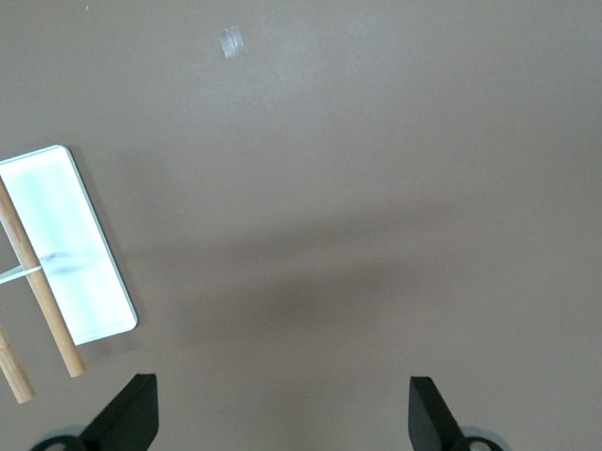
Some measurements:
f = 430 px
Is the spot at pixel (258, 68) less than 50 in out from the lens? Reply YES or NO.
YES.
Is the spot at pixel (401, 184) less than 8.6 in out from the lens? Reply YES or NO.
NO.
Is the spot at pixel (219, 141) less than 41 in out from the lens? Reply YES or NO.
YES.
Is the spot at pixel (36, 423) less than 34 in out from the lens? Reply YES or NO.
YES.
